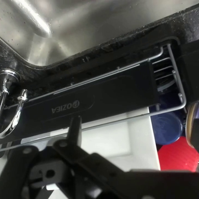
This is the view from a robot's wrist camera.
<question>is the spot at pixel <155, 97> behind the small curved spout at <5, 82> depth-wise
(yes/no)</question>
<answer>No</answer>
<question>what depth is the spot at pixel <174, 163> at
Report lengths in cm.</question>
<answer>That's 33.7 centimetres.</answer>
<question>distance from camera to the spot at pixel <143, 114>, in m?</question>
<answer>About 0.296 metres from the camera.</answer>
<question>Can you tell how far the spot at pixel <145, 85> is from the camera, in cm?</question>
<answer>Depth: 31.0 centimetres.</answer>
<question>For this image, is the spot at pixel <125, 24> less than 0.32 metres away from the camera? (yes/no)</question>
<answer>No</answer>
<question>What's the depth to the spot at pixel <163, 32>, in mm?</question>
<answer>Looks like 334 millimetres.</answer>
